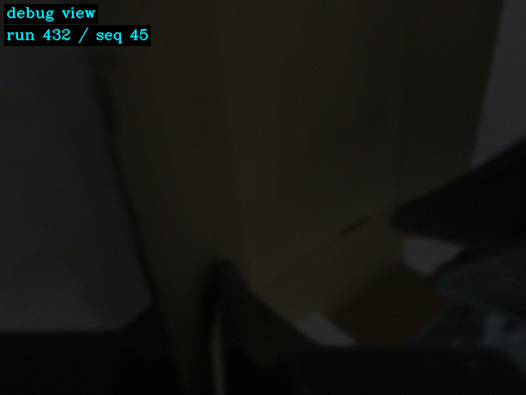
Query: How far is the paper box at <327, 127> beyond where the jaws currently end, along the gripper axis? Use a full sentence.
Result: The forward distance from the fingertips along the gripper's pointing direction to the paper box at <327, 127> is 4.7 in.
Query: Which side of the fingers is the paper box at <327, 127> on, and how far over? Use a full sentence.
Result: The side offset from the fingertips to the paper box at <327, 127> works out to 2.9 in to the right.
